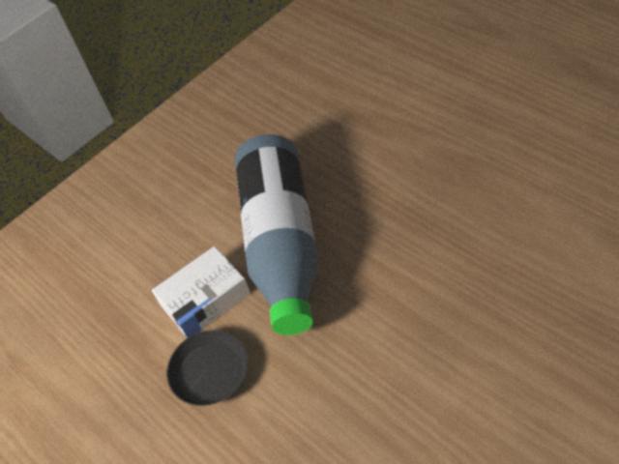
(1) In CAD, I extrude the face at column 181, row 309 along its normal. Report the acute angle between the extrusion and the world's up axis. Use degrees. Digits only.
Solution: 0
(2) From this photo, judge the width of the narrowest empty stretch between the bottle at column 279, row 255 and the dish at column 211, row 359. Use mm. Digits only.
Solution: 27
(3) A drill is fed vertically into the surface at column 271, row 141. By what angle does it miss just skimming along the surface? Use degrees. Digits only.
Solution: 73
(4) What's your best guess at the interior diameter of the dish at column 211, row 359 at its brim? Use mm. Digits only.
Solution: 59
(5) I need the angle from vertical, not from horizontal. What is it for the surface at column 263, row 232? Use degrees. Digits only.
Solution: 71
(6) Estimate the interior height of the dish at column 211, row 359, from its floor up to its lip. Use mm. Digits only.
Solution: 9
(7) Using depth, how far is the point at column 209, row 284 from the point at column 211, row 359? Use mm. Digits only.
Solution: 57
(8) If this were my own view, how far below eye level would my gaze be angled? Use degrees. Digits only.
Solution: 53
